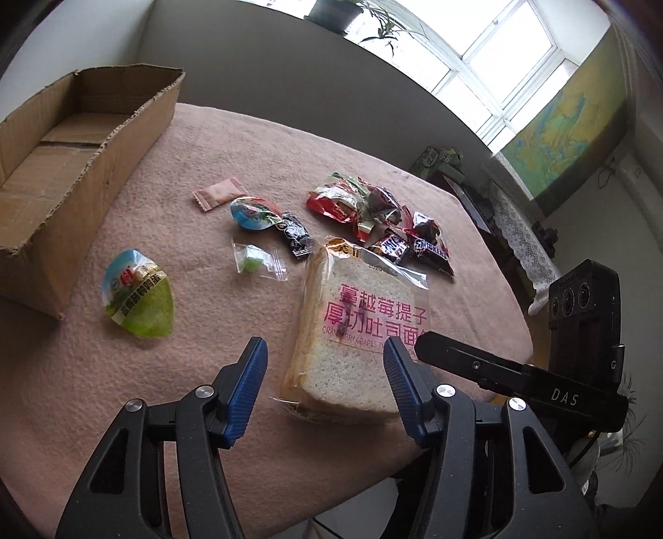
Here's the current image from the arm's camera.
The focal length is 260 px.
* **viewer distance to point <349, 277> (inches):** 6.3
* **depth of point <347, 409> (inches):** 4.6
* **camera-to-point <155, 126> distance (inches):** 6.3
* **point <260, 70> observed depth (inches):** 21.2
* **depth of point <234, 341> (inches):** 5.4
* **further back: point <280, 360> or point <332, 179>:** point <332, 179>
